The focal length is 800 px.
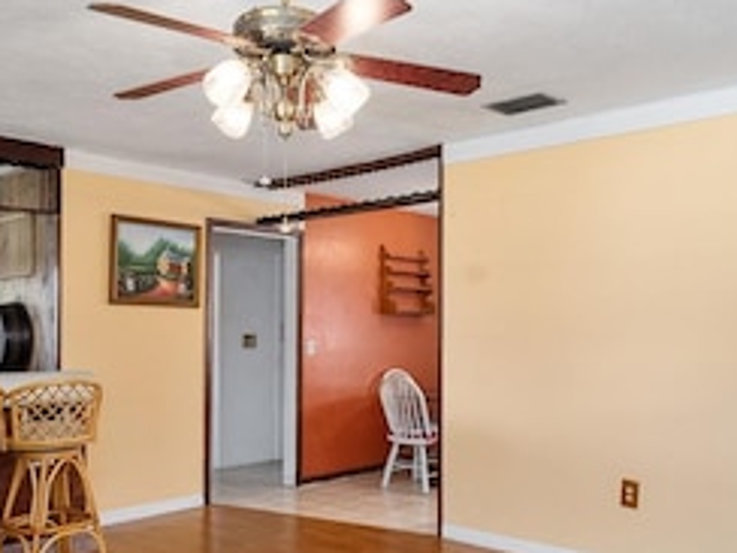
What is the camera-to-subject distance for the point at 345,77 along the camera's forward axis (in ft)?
7.40

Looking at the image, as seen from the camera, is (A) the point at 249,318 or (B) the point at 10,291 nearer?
(B) the point at 10,291

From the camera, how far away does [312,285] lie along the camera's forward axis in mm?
6257

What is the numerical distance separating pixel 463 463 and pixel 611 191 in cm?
171

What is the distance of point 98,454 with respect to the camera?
4.86 meters

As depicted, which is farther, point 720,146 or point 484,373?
point 484,373

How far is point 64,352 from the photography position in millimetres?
4750

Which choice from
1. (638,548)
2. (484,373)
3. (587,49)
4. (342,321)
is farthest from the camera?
(342,321)

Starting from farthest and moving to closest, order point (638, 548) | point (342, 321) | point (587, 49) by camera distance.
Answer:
1. point (342, 321)
2. point (638, 548)
3. point (587, 49)

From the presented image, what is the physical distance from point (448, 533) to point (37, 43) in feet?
10.7

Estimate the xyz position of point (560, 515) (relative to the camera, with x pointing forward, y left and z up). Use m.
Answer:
(4.08, -1.01, -1.26)

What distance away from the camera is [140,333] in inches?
203

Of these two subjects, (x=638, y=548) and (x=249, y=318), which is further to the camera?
(x=249, y=318)

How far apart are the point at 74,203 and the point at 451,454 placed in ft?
8.86

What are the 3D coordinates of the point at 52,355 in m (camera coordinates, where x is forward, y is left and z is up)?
(4.75, 1.86, -0.48)

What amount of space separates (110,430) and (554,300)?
9.21 feet

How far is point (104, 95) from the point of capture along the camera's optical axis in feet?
12.3

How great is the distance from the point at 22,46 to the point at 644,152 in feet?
9.12

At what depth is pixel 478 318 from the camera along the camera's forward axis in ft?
14.9

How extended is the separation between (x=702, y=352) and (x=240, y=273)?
433 centimetres

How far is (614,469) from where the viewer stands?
3.90 meters

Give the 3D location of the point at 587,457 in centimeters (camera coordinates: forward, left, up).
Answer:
(401, -112, -94)

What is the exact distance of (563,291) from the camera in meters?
4.16
